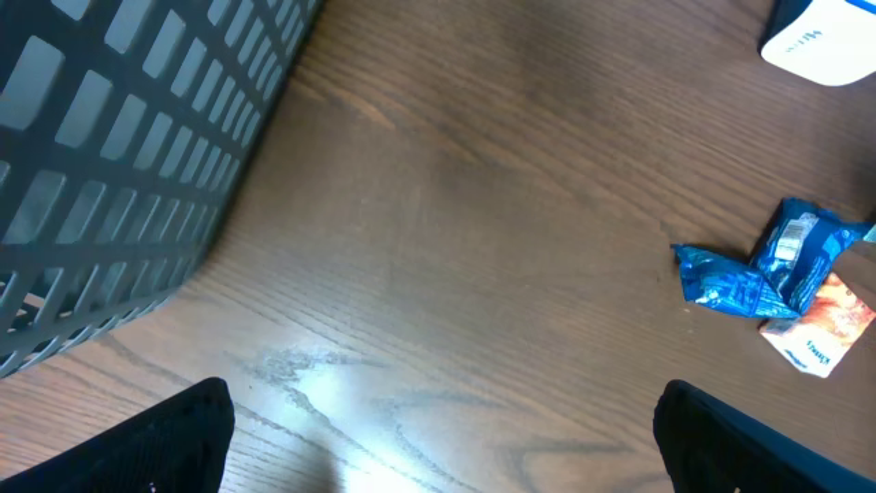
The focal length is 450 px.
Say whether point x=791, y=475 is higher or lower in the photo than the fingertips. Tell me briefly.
In the photo, point x=791, y=475 appears lower than the fingertips.
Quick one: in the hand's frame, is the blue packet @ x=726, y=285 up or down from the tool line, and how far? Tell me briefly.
It's 4.3in down.
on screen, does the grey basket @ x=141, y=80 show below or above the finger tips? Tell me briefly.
The grey basket @ x=141, y=80 appears above the finger tips in the photo.
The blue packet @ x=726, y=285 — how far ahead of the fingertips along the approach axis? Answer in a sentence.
The approach depth from the fingertips to the blue packet @ x=726, y=285 is about 9.2in.
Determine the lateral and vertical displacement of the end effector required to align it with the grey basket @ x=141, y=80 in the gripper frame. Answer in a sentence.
Depth aside, aligning with the grey basket needs a move of 4.7in left and 2.2in up.
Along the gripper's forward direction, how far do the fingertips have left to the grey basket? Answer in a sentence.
The approach depth from the fingertips to the grey basket is about 4.6in.
